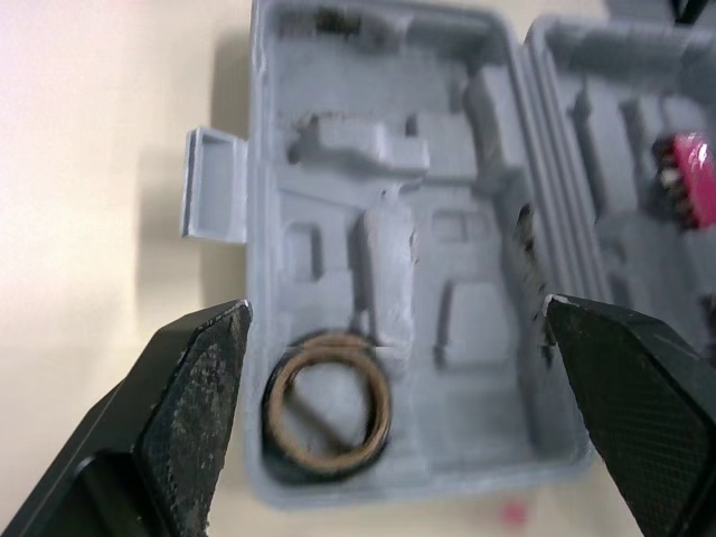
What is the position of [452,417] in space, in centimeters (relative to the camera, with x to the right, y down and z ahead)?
(3.1, 4.9, 14.5)

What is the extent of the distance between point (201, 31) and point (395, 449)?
0.600 feet

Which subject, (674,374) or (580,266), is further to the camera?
(580,266)

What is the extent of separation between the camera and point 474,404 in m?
0.149

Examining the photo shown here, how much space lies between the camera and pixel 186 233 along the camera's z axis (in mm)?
136

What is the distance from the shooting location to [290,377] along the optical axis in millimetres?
135

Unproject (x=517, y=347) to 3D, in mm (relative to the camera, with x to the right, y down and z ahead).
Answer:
(57, 29, 161)

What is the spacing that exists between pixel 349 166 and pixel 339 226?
2.5cm

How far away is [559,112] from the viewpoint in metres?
0.192

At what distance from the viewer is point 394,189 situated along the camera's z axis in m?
0.170

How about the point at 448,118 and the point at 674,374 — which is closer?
the point at 674,374

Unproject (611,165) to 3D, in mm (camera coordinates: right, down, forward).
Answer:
(112, -46, 195)

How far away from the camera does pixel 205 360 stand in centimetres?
7.5

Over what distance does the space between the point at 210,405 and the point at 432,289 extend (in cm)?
10.1

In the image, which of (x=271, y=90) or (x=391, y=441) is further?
(x=271, y=90)

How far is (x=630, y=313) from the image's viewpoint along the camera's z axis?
0.261ft

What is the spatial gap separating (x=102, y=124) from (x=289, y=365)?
0.118 m

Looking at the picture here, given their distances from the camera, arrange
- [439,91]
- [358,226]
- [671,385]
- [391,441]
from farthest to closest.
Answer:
1. [439,91]
2. [358,226]
3. [391,441]
4. [671,385]

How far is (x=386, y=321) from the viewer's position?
0.150 meters

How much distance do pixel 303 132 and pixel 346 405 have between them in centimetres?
10.1

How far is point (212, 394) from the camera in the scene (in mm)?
77

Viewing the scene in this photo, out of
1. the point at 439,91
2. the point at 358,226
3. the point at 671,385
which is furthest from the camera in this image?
the point at 439,91

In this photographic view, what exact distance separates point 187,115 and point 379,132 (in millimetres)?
76
